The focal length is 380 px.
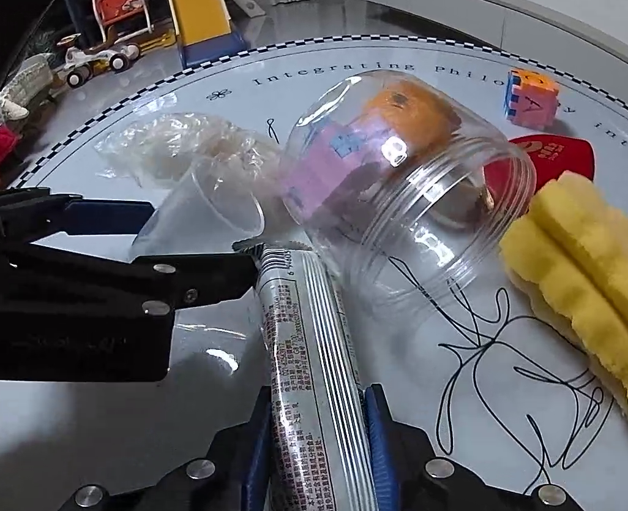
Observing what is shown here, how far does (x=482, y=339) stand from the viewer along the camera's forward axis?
13.9 cm

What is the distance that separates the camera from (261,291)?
0.132m

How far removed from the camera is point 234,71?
0.377 meters

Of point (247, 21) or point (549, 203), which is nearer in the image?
point (549, 203)

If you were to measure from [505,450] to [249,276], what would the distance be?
11.5 centimetres

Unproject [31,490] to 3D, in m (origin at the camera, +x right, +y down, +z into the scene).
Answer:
(-0.129, 0.098, 0.107)

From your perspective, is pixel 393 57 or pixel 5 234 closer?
pixel 5 234

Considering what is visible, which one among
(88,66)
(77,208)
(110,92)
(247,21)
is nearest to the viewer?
(77,208)

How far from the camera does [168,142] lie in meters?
0.169

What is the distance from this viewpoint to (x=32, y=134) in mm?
1660

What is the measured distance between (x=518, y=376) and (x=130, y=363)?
0.442 ft

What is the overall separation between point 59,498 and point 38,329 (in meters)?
0.101

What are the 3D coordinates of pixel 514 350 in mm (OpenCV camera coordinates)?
(82, 36, 134)

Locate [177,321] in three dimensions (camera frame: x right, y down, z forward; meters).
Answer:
(-0.062, 0.029, 0.161)

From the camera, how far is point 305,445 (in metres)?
0.091

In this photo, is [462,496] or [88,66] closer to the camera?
[462,496]

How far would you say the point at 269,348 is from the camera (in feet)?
0.379

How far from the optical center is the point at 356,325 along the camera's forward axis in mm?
150

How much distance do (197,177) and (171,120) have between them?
4.3 cm

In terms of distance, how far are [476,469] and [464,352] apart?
0.047m

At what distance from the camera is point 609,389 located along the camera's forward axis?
0.106m

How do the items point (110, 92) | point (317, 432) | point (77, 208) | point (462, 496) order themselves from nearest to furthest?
point (462, 496), point (317, 432), point (77, 208), point (110, 92)

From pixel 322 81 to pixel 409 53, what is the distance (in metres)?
0.129
